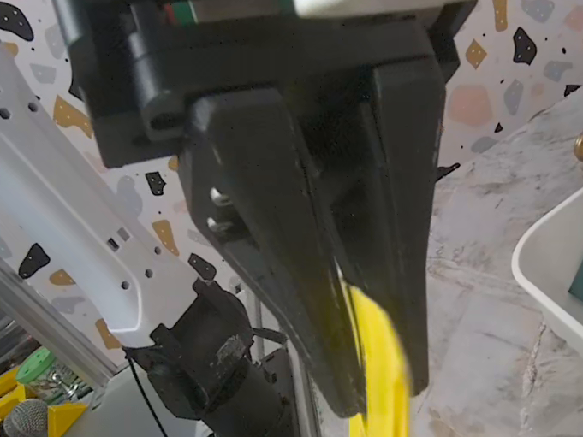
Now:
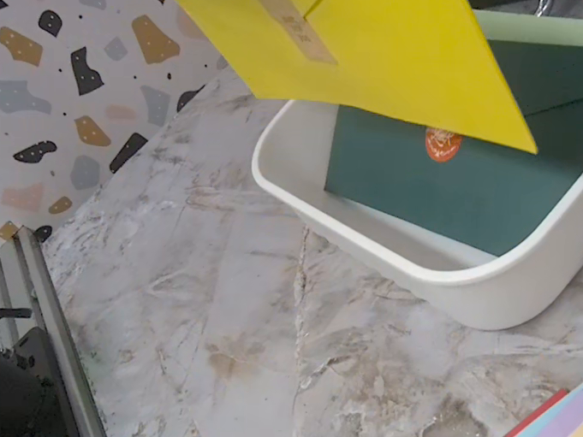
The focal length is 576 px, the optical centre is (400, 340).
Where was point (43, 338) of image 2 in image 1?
[285, 359]
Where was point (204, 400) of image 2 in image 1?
out of view
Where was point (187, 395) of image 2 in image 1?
out of view
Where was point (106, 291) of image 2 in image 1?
hidden
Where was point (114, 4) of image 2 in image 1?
hidden
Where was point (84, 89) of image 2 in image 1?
hidden
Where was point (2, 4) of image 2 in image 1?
hidden
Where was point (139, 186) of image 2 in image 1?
hidden
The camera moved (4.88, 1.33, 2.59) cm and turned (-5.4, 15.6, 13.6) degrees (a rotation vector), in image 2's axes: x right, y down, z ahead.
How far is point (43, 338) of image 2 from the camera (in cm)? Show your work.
Same point in image 1: (285, 359)
Lens distortion: small
Without the rotation = (285, 359) rotated by (5.4, -15.6, -13.6) degrees = (112, 353)
Disparity in x = 112 - 43 = 69 px
Pixels from centre = 112 - 400 = -288 px
Depth = (focal length * move right - pixels from centre * move ahead) / disparity = (576 * 4.88 - (-288) * 2.59) / 69 = (2810.88 - (-745.92)) / 69 = 3556.8 / 69 = 51.5 cm
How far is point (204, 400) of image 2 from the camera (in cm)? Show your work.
Same point in image 1: out of view, so can't triangulate
Depth ~ 39.5 cm
